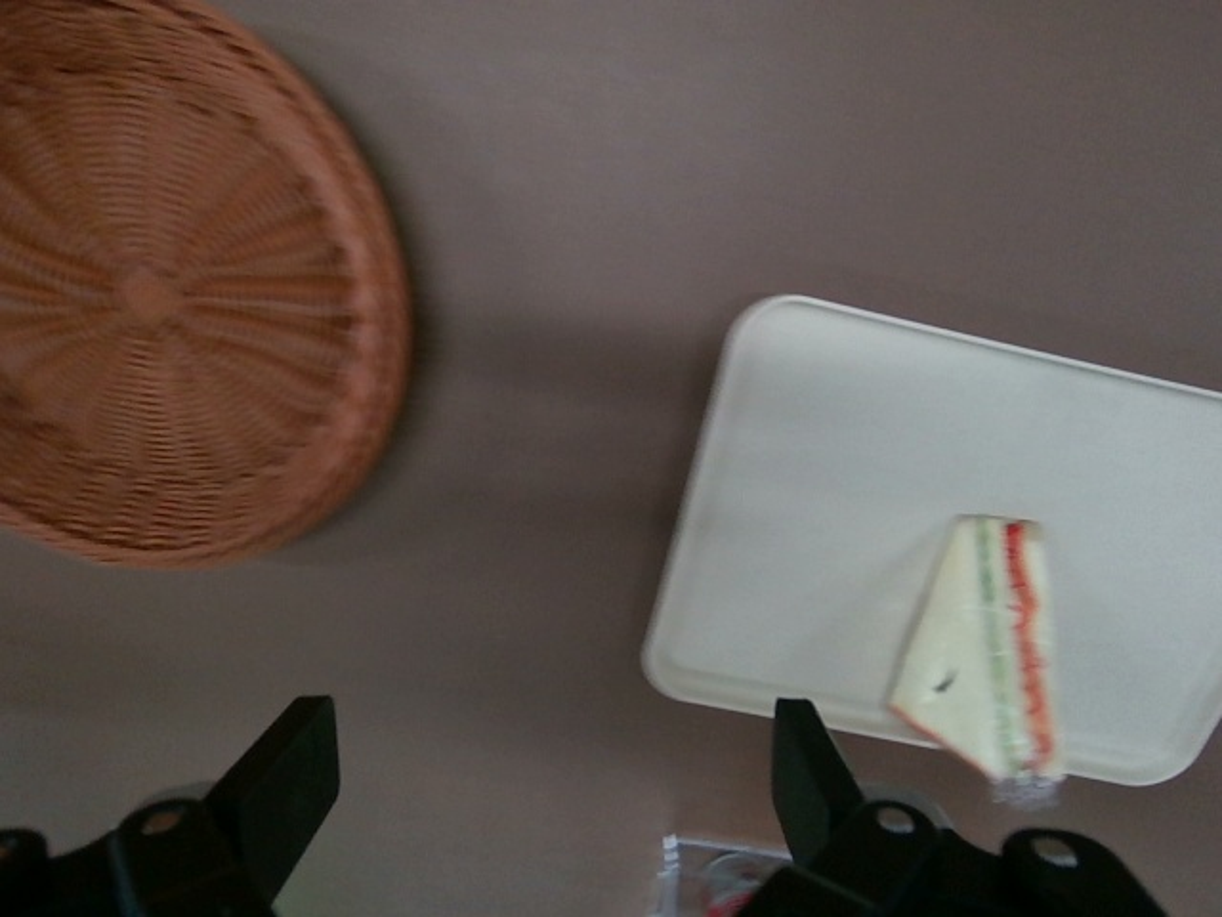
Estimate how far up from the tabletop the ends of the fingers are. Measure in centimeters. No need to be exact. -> 28
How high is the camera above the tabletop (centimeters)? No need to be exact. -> 41
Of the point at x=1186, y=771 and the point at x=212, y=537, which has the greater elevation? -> point at x=212, y=537
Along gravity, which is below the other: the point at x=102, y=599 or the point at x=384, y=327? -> point at x=102, y=599
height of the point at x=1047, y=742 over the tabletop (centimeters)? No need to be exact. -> 9
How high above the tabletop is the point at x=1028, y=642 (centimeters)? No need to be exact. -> 6
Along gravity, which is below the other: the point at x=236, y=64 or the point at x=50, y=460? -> point at x=50, y=460
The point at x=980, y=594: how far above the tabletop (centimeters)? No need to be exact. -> 3
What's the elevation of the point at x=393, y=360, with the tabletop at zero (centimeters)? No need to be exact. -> 5
